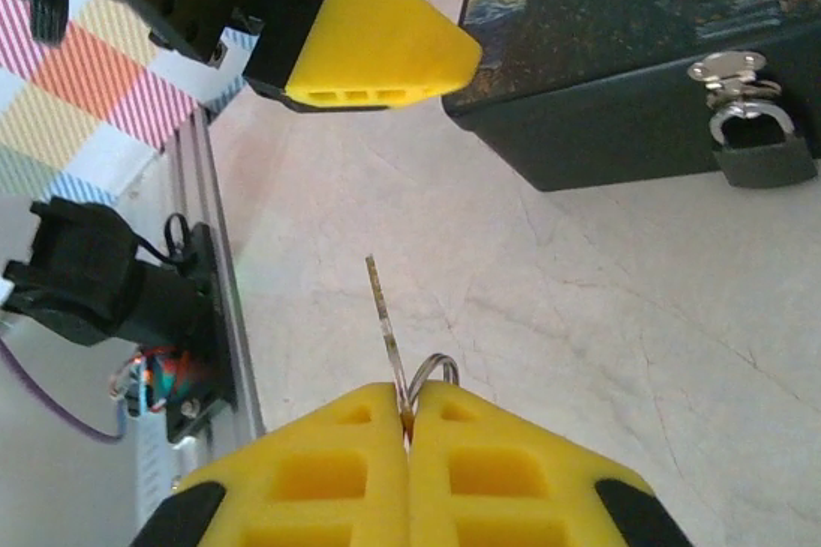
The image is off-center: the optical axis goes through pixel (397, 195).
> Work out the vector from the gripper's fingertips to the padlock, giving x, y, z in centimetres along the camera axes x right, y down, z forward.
(14.6, -4.7, 13.3)
